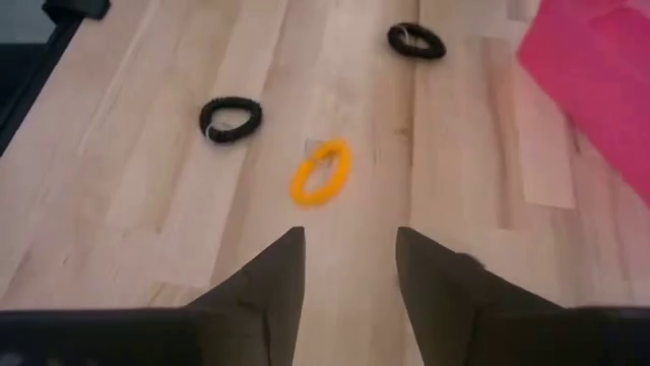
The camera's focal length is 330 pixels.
For the black keychain located at (224,136) to end up horizontally centred in the image, which way sideways does it need to move?
=> right
Pretend the robot grabs the black keychain located at (224,136) and brings it to the pink bin located at (585,46). Does the gripper carry it left or right in the frame?
=> right
Direction check: does moving the orange keychain located at (335,147) to the pink bin located at (585,46) mean going left or right in the image?
=> right
Picture-wise, does getting the pink bin located at (585,46) to the black keychain located at (224,136) require moving it down or up?
=> down
Answer up or down. In the frame, which way is the pink bin located at (585,46) from the orange keychain located at (335,147)?
=> up
Picture the gripper moving 10 cm forward the way it points: would its fingertips end up past the pink bin located at (585,46)? Return a boolean.
=> false
